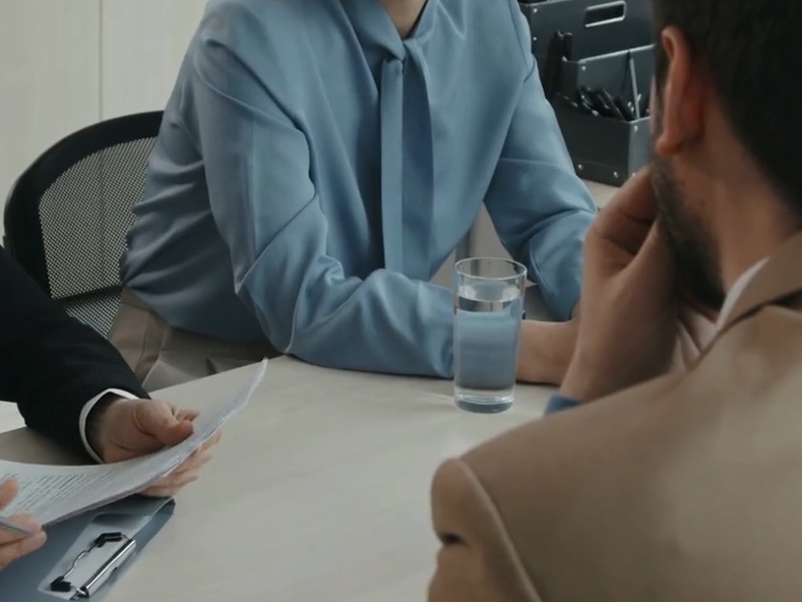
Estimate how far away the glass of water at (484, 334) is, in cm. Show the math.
Endpoints: (489, 257), (487, 412)
Real size ≈ 15.2 cm
Size in the image = √((489 − 487)² + (412 − 257)²) = 155 px
Focal length ≈ 1830 px
Depth = focal length × real size ÷ size in the image = 1830 × 15.2 ÷ 155 = 179.5 cm
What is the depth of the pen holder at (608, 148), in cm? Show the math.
Endpoints: (556, 120), (651, 120)
Real size ≈ 14.2 cm
Size in the image = 651 − 556 = 95 px
Depth = focal length × real size ÷ size in the image = 1830 × 14.2 ÷ 95 = 273.5 cm
